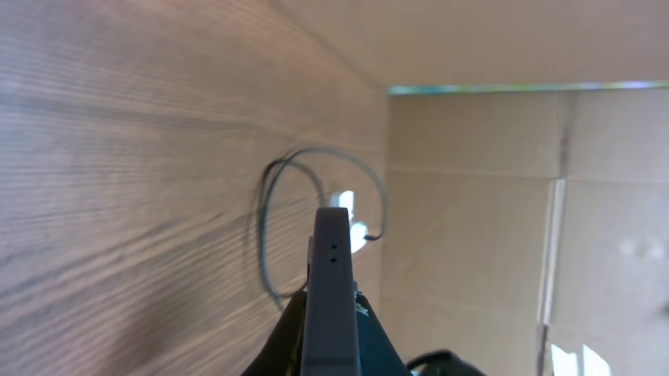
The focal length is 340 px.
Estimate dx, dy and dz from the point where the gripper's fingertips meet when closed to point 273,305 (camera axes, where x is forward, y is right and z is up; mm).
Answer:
(375, -85, -128)

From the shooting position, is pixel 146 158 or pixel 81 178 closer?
pixel 81 178

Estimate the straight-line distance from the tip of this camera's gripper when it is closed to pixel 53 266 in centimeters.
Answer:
22.1

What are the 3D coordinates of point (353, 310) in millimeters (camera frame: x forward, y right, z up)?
(76, 4, -27)

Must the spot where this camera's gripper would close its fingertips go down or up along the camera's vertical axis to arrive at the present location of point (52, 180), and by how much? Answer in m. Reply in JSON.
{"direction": "up", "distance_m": 0.039}

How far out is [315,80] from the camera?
546 millimetres

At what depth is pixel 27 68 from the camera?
20.0cm

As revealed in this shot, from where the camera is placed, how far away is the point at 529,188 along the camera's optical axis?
0.851 metres

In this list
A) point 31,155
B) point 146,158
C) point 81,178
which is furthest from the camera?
point 146,158

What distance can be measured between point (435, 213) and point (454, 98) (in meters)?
0.314

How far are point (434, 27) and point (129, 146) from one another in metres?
0.439

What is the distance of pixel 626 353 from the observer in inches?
31.60

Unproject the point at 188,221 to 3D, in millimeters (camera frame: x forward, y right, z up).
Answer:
(321, -139, -32)

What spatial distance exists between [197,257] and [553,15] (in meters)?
0.528

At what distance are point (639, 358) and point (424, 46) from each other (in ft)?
2.897

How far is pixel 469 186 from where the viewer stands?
2.964 ft

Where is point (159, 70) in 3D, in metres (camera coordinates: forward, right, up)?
(0.282, -0.147, 0.099)

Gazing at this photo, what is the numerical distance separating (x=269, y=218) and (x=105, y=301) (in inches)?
8.61

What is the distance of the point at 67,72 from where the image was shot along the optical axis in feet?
0.719

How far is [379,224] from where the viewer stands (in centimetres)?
96.4

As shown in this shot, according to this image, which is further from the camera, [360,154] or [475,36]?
[360,154]

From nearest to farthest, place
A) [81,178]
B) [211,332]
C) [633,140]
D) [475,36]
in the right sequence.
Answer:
[81,178] → [211,332] → [475,36] → [633,140]

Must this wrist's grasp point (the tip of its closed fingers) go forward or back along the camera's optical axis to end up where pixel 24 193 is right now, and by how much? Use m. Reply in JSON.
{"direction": "forward", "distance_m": 0.107}

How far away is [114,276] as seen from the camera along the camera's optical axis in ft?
0.843

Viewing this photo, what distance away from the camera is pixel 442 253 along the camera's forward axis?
94.3 centimetres

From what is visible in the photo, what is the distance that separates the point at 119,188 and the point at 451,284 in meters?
0.880
